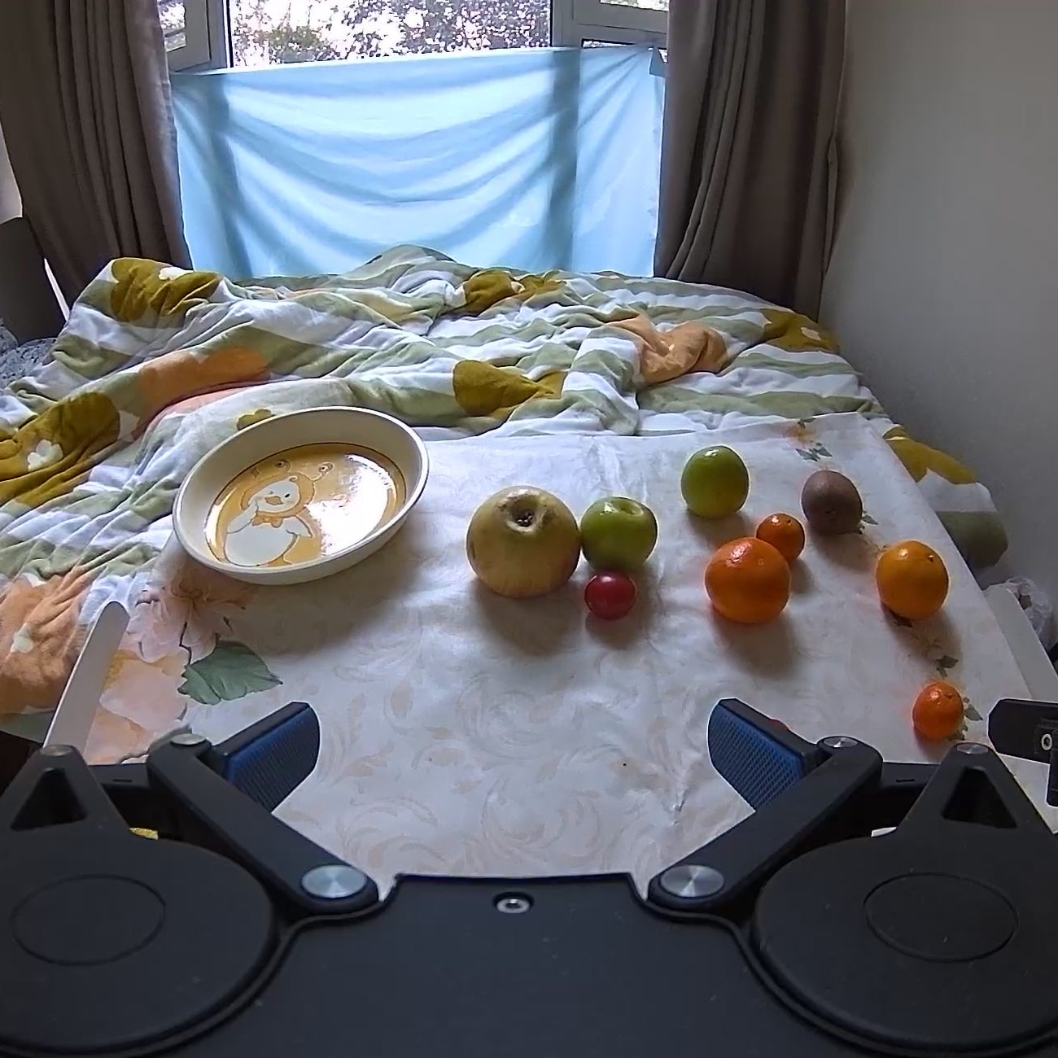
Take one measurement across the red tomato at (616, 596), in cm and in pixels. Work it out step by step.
Real span ≈ 3.2 cm
Endpoints: (584, 596), (636, 596)
Span in pixels = 636 - 584 = 52 px
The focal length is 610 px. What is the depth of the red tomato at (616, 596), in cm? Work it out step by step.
Depth = focal length * real span / span in pixels = 610 * 3.2 / 52 = 37.5 cm
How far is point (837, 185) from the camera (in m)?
1.075
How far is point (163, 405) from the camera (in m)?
0.853
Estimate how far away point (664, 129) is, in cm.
113.6
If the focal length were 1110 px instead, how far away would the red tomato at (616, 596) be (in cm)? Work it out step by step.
Depth = focal length * real span / span in pixels = 1110 * 3.2 / 52 = 68.3 cm
